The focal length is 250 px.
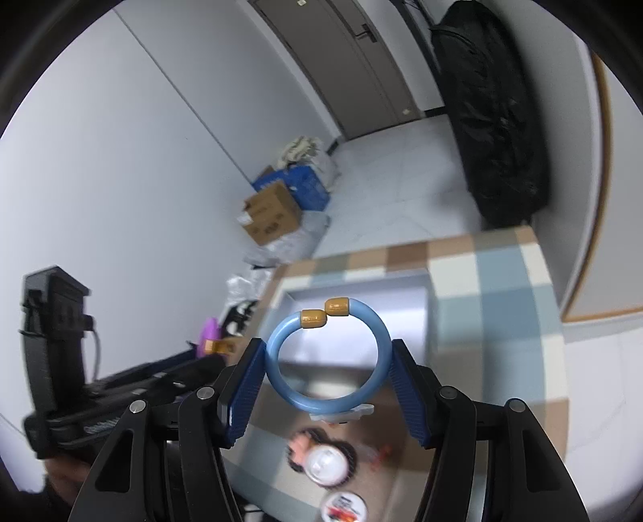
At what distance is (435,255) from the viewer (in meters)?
0.31

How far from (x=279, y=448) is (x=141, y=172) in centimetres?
114.9

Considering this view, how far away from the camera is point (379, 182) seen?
54.62 inches

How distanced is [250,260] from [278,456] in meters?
1.13

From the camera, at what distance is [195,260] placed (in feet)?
3.37

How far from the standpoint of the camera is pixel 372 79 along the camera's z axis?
1.68 m

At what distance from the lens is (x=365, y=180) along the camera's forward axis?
1.49 metres

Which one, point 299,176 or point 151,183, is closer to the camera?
point 151,183

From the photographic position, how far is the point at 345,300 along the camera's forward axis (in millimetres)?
113

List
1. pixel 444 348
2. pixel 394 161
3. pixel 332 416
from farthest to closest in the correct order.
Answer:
pixel 394 161 → pixel 444 348 → pixel 332 416

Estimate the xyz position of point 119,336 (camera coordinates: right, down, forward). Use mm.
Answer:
(-816, 225, 694)

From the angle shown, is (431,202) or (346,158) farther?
(346,158)

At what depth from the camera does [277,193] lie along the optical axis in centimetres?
110.6

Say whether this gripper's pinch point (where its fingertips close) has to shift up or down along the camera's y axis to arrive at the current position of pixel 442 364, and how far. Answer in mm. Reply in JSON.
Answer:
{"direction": "down", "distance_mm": 46}

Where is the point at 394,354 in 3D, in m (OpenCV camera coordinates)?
(0.029, 0.034, 0.105)

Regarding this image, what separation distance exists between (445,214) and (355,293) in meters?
0.87

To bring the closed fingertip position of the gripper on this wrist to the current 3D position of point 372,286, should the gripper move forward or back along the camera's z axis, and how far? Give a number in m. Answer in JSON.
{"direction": "forward", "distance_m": 0.130}

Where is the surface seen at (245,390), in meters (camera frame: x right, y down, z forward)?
(-0.031, 0.042, 0.082)

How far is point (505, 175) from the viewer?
316 millimetres

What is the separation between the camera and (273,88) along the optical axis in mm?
1520

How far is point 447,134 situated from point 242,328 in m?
1.80

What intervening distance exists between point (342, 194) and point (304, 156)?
0.34 m

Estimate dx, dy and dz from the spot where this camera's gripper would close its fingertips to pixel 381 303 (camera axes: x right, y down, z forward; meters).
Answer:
(0.059, -0.009, 0.147)

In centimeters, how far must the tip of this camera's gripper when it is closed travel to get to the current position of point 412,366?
5.0

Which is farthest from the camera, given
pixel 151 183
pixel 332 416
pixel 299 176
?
pixel 299 176

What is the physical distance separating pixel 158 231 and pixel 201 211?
255 millimetres

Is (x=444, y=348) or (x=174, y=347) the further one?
(x=174, y=347)
